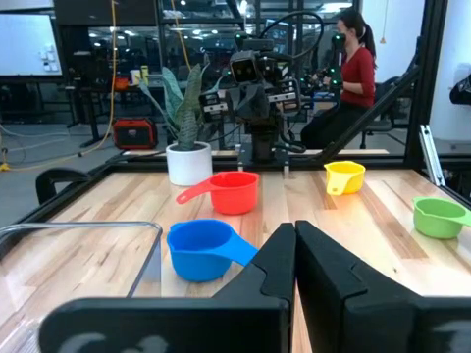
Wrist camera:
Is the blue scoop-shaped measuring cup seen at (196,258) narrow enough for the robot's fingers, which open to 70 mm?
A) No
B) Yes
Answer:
A
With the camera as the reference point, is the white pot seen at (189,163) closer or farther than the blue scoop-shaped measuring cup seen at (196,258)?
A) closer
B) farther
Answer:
B
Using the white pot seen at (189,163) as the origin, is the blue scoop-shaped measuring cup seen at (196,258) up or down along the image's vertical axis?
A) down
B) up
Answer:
A
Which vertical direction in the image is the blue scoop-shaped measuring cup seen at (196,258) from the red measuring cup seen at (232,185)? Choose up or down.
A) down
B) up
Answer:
A
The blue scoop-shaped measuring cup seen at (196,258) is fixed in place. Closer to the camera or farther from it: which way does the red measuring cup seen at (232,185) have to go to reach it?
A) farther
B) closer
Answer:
B
